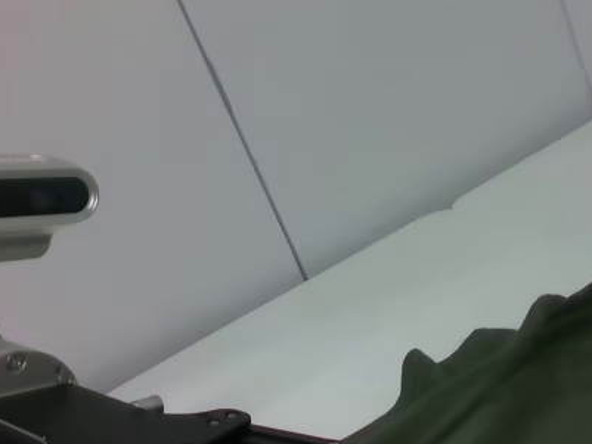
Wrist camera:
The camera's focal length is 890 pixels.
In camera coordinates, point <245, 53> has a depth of 0.856 m.
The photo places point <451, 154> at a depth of 0.946 m.
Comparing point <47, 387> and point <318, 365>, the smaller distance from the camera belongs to point <47, 387>.
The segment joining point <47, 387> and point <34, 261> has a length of 0.500 m.
